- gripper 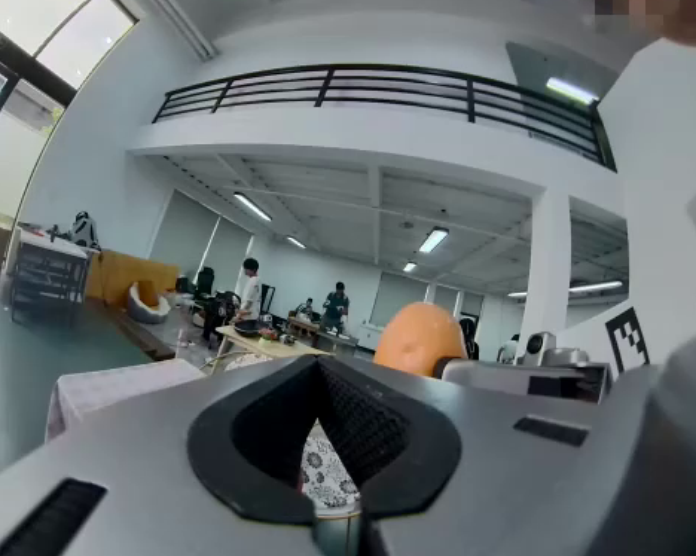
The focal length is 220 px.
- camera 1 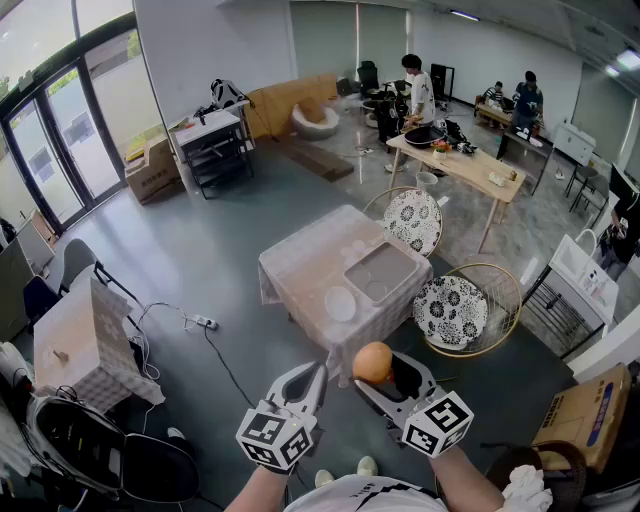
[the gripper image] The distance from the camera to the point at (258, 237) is 5.7 m.
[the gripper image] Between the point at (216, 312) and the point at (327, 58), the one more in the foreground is the point at (327, 58).
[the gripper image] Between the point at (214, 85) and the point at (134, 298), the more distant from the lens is the point at (134, 298).
